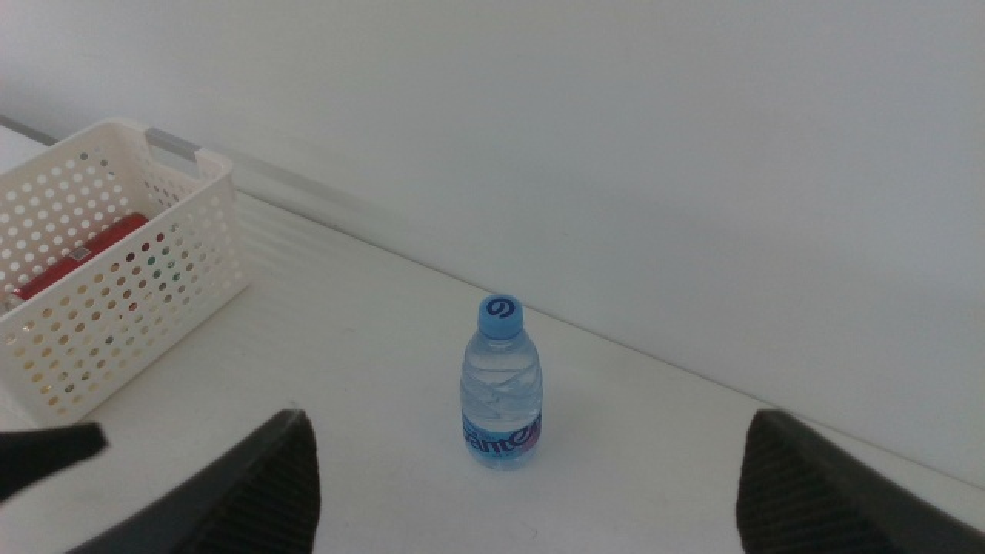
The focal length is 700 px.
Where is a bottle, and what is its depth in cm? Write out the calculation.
Location: (504, 383)
Endpoints: (460, 380), (542, 380)
Apparent size = 542 - 460 = 82 px
Actual size ~ 6.1 cm
Depth = focal length * actual size / apparent size = 700 * 6.1 / 82 = 52.1 cm
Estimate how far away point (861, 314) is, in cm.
52.3
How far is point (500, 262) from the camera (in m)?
0.70
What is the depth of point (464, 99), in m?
0.58
